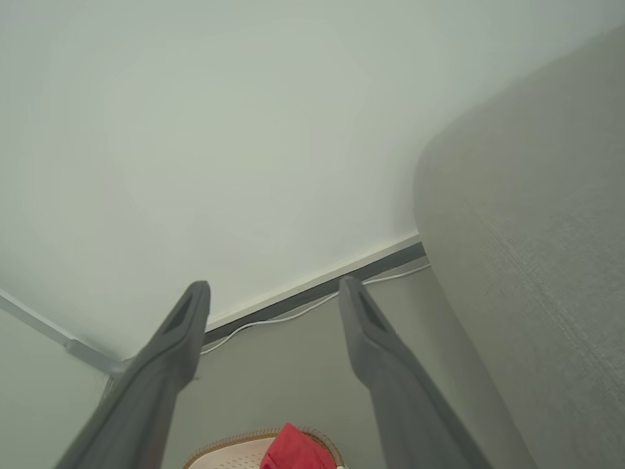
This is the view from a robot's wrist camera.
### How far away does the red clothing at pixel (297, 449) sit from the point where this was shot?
36.1 centimeters

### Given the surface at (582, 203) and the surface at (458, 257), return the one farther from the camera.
the surface at (458, 257)

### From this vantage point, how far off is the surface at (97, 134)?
53.9 centimeters

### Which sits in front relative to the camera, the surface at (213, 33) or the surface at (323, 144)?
the surface at (213, 33)

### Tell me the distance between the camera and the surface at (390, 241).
76.0 centimeters

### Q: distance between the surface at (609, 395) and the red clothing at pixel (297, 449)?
30.3 centimeters

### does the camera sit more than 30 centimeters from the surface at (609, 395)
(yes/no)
no

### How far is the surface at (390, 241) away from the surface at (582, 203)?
50.8 centimeters

